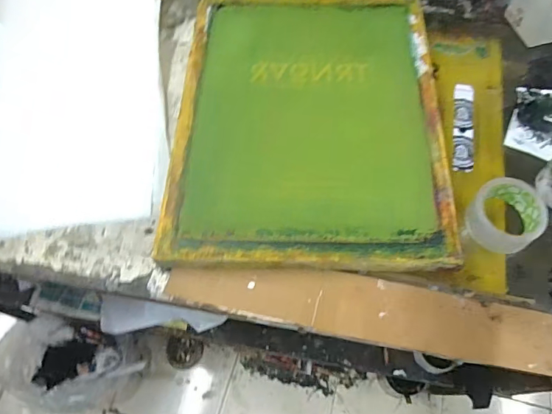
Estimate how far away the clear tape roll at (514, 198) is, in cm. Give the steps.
Edges: (465, 215), (548, 215)
Real size ≈ 11.9 cm
Size in the image = 548 - 465 = 83 px
Focal length ≈ 430 px
Depth = focal length × real size / size in the image = 430 × 11.9 / 83 = 61.7 cm
